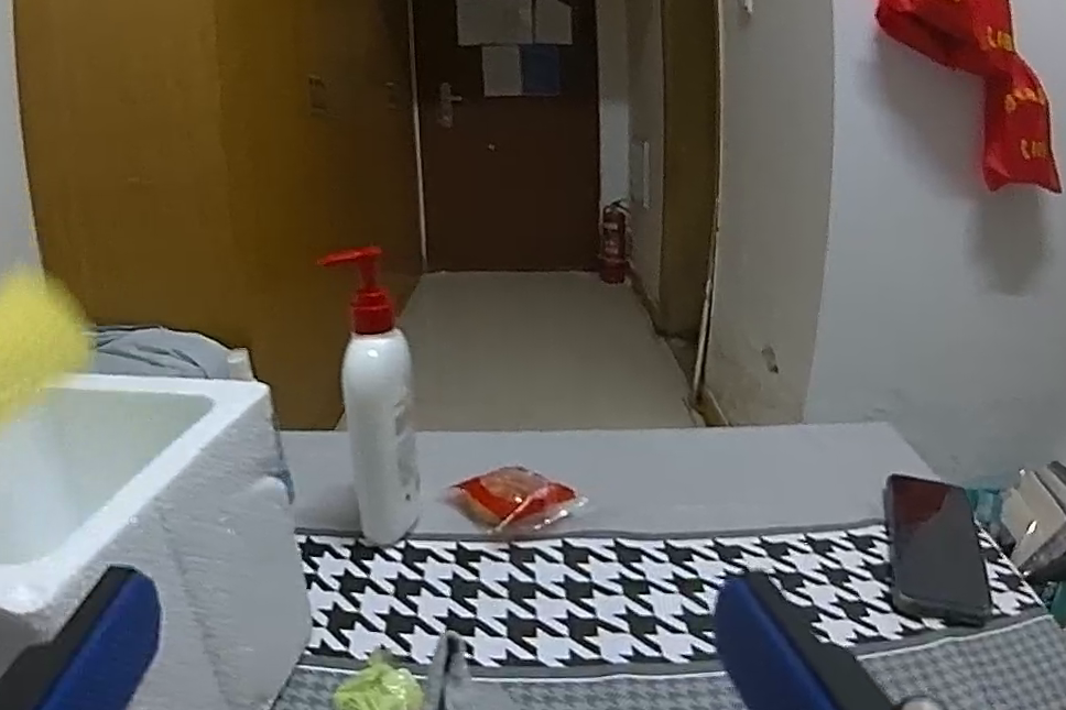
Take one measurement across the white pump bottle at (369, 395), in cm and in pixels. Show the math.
True size ≈ 4.6 cm
Edge pixels: (341, 400), (412, 390)
Size in pixels = √((412 − 341)² + (400 − 390)²) = 72 px
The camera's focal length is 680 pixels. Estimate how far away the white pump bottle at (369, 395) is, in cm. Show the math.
Distance from the camera = focal length × true size ÷ size in pixels = 680 × 4.6 ÷ 72 = 43.4 cm
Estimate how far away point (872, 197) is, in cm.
111.9
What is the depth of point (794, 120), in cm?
128.8
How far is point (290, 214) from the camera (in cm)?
180.2
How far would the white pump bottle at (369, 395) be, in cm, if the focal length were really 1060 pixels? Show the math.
Distance from the camera = focal length × true size ÷ size in pixels = 1060 × 4.6 ÷ 72 = 67.7 cm
